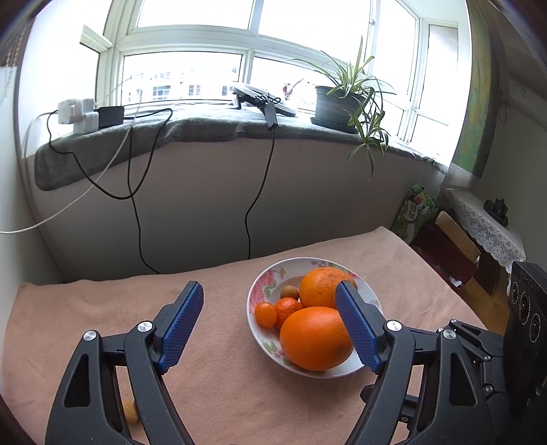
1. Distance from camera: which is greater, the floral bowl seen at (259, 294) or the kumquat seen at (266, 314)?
the floral bowl
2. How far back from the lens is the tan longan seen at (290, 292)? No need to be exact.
10 inches
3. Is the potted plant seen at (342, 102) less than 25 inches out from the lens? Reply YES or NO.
YES
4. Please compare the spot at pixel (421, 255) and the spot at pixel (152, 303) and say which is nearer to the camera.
the spot at pixel (152, 303)
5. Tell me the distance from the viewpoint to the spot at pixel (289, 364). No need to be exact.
7 inches
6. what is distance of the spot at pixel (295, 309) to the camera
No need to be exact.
9 inches
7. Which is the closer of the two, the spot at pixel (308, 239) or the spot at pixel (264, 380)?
the spot at pixel (264, 380)
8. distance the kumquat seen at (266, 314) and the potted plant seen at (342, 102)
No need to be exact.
20 inches
